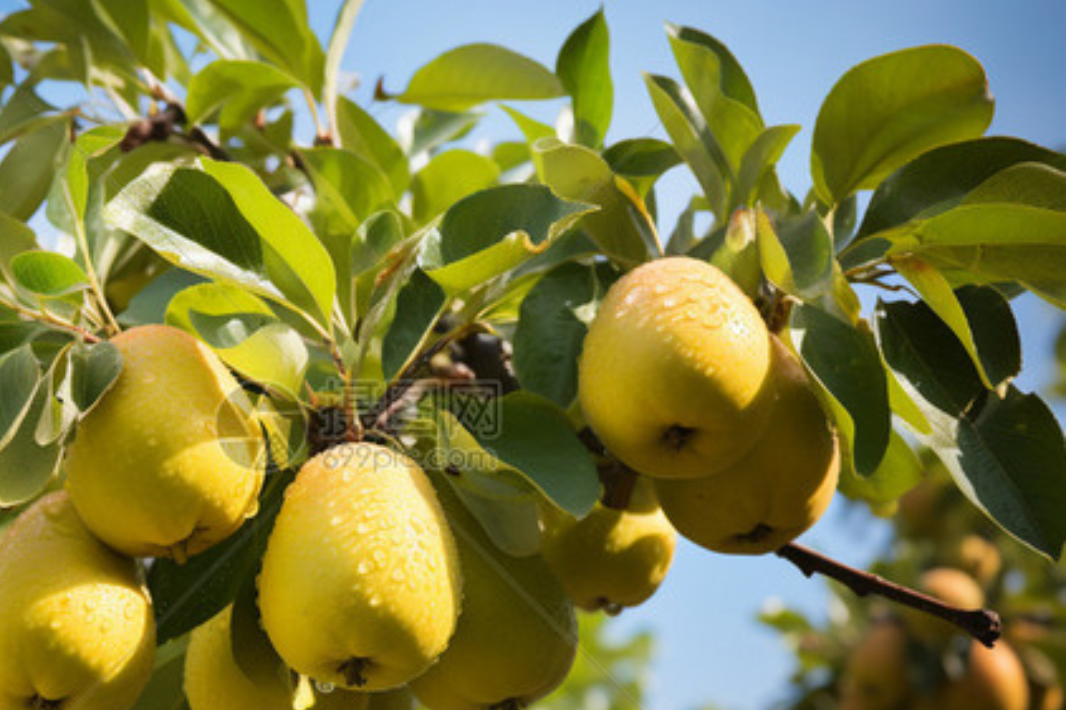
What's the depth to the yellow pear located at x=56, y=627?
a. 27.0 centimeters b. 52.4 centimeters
b.
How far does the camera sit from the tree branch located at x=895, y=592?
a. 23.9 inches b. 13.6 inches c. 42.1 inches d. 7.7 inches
a.
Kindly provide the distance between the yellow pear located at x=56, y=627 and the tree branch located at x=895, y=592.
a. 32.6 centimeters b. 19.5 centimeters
a.
